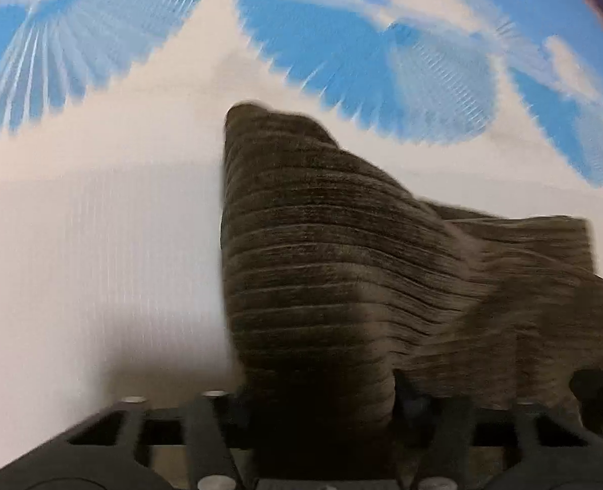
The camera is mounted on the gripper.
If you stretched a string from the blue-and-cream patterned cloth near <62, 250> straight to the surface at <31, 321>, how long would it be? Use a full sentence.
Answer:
Going straight from the blue-and-cream patterned cloth near <62, 250> to the surface at <31, 321> covers 38 mm.
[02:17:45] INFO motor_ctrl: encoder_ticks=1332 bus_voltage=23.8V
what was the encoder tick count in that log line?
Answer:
1332 ticks
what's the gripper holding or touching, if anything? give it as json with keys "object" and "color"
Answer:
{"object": "ribbed fabric", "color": "dark brown"}
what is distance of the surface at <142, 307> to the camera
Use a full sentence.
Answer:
From the viewpoint of this photo, the surface at <142, 307> is 164 mm away.
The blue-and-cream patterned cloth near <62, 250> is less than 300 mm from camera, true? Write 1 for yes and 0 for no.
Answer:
1
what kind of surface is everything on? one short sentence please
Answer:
it's a white or cream surface with blue fan-like shapes printed on it.
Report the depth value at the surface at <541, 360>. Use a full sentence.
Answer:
The z-distance from the camera to the surface at <541, 360> is 164 mm.
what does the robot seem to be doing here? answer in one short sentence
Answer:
it seems to be picking up or folding a piece of cloth.
